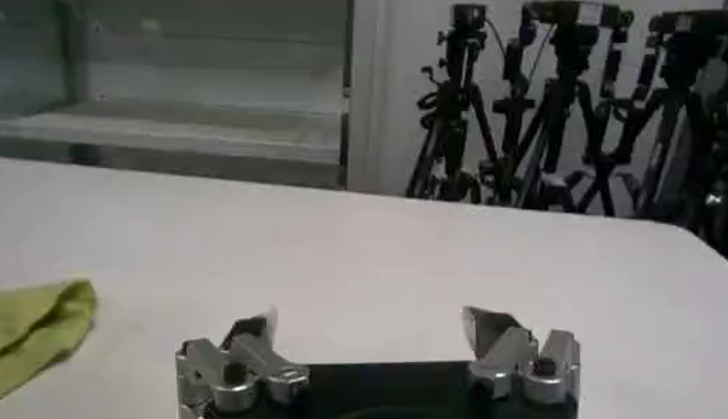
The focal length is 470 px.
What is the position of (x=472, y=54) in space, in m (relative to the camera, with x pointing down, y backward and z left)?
(-0.331, -1.023, -0.233)

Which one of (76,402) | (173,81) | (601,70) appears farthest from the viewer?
(173,81)

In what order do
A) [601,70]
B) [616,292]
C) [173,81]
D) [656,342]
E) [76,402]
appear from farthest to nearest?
[173,81], [601,70], [616,292], [656,342], [76,402]

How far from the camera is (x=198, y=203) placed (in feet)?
1.931

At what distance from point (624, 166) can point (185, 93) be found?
4.409ft

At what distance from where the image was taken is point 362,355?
335mm

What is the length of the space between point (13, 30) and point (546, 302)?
4.841 ft

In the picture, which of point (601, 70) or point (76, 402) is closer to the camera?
point (76, 402)

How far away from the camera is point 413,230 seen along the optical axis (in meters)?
0.547

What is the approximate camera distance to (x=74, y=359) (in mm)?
313

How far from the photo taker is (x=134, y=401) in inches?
11.15

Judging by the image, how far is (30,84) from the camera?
4.299ft

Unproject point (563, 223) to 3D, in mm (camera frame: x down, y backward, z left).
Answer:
(17, -590, -250)

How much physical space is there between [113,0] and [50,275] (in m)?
1.296

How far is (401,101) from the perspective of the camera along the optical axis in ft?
5.057

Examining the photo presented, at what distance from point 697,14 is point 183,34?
1.346 meters

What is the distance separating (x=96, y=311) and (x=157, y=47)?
4.220 ft

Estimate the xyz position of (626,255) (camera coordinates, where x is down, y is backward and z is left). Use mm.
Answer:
(51, -515, -289)

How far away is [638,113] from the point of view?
4.086 feet

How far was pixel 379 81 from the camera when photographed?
4.971 ft

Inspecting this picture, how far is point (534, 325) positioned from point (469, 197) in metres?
0.864

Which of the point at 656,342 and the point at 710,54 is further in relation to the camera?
the point at 710,54

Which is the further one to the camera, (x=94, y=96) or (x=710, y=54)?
(x=94, y=96)
